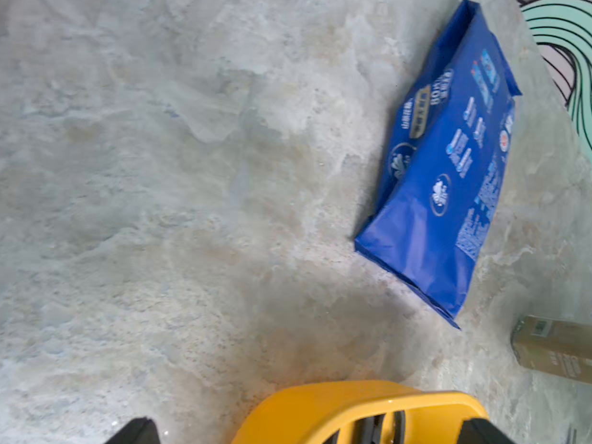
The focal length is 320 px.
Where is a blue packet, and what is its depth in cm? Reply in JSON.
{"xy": [424, 234], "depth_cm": 22.4}
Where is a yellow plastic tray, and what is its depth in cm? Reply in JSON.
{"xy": [293, 421], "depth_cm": 14.0}
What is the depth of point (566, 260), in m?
0.420
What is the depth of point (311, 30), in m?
0.203
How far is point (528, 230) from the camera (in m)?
0.360
